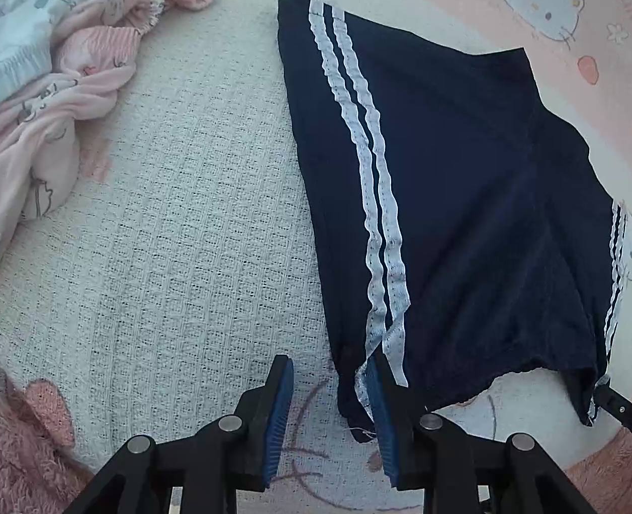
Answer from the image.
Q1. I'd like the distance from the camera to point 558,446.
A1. 16.2 cm

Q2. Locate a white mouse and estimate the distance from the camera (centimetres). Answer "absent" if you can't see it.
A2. absent

